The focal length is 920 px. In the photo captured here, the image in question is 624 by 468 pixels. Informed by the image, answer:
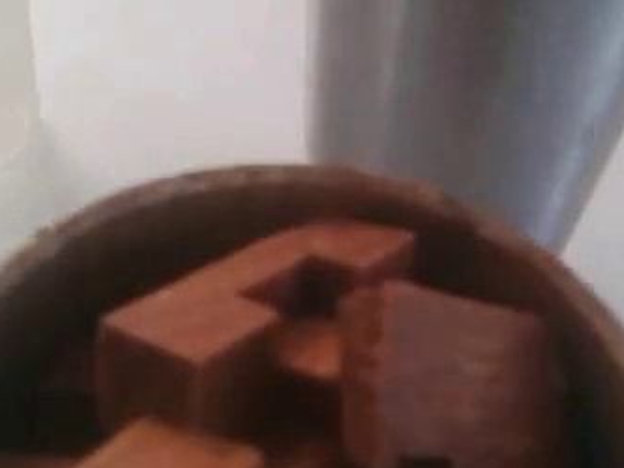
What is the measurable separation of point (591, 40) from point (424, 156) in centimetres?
3.6

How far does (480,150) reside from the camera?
0.175 m

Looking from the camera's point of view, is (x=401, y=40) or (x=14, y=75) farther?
(x=14, y=75)

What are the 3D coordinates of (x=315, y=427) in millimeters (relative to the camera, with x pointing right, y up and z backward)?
(0, -18, -84)

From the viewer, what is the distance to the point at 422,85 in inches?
6.58

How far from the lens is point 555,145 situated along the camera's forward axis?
0.177 meters

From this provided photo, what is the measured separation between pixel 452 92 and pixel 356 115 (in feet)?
0.069

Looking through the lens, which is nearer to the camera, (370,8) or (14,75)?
(370,8)

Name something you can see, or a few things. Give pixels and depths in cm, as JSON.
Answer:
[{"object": "tumbler", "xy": [508, 19], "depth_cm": 15.5}]

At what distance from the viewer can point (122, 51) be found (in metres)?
0.337

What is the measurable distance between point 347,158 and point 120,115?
0.139 meters

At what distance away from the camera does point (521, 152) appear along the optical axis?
0.577 ft

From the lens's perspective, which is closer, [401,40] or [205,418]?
[205,418]

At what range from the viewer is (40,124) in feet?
0.983

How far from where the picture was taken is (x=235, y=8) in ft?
1.208

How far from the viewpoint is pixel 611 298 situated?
0.256 m

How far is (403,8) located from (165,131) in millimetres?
155

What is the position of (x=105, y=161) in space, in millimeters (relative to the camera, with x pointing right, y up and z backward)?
(-64, 23, -286)
